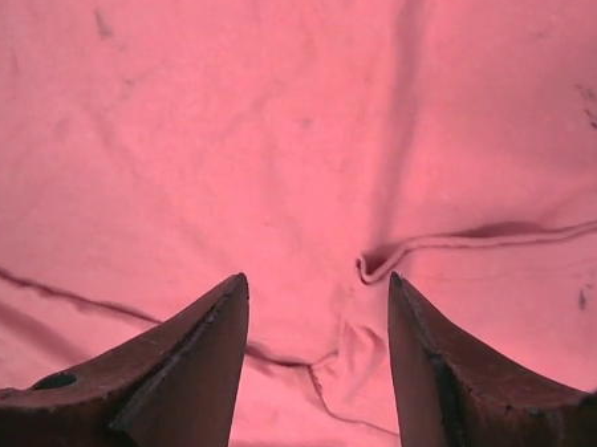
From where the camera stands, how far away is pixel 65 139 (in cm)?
29.4

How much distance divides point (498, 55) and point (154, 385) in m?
0.20

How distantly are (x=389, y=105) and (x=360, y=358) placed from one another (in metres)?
0.14

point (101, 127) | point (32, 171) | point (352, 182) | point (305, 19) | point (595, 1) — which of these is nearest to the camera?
point (595, 1)

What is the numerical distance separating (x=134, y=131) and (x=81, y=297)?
123 millimetres

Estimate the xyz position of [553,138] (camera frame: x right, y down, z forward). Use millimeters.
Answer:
(112, -37, 221)

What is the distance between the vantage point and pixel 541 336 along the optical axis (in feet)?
0.84

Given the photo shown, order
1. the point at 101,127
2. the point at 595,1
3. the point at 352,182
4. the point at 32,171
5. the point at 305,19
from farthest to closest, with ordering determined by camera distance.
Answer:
the point at 32,171, the point at 101,127, the point at 352,182, the point at 305,19, the point at 595,1

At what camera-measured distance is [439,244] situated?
253mm

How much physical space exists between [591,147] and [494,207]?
4.9 cm

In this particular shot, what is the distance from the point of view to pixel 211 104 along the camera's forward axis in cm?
26.1

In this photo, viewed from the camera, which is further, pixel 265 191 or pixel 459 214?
pixel 265 191

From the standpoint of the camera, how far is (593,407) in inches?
1.41

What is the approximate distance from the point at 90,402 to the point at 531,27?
0.21 m

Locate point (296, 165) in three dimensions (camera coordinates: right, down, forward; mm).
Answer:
(-1, -29, 261)

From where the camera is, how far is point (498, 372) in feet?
0.26

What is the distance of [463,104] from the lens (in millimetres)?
227

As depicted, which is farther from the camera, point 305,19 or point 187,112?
point 187,112

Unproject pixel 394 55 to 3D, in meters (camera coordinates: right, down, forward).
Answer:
(0.043, -0.074, 0.227)

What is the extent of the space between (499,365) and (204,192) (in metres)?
0.22

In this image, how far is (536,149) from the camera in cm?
22.5

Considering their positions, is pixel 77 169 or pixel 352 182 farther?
pixel 77 169

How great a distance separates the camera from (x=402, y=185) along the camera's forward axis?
0.815 feet
